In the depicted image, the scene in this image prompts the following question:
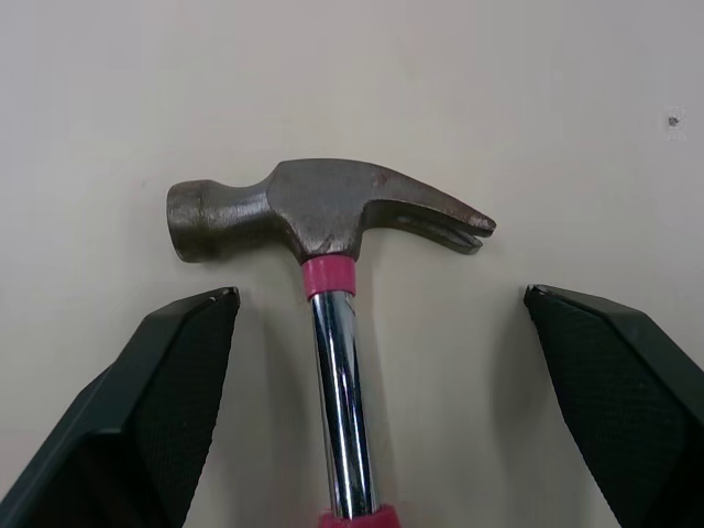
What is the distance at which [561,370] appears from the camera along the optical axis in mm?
86

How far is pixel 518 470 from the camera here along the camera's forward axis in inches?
3.77

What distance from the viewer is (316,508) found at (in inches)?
3.73

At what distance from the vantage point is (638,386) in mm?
64

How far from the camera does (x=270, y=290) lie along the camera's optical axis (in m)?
0.11

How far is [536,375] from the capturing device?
0.10 metres

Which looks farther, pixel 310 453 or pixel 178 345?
pixel 310 453

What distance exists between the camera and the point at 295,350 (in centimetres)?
10.7

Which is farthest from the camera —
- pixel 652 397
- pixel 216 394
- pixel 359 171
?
pixel 359 171

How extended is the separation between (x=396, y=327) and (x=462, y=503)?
4.2 cm

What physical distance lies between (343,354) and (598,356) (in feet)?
0.17

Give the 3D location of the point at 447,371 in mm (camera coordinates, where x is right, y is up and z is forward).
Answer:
(24, -27, 105)

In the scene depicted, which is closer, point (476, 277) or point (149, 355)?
point (149, 355)

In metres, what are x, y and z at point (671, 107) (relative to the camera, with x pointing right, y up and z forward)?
(0.099, 0.048, 0.130)

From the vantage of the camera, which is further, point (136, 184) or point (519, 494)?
point (136, 184)

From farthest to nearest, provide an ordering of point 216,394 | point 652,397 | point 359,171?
point 359,171, point 216,394, point 652,397

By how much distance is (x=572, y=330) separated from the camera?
0.08 m

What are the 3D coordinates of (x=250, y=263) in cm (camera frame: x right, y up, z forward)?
(-2.7, 0.0, 11.6)

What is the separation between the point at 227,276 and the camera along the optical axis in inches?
4.54

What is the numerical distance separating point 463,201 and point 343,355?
56mm

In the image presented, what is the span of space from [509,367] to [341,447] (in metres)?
0.04

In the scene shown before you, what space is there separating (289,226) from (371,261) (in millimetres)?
25

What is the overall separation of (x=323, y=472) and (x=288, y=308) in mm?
40
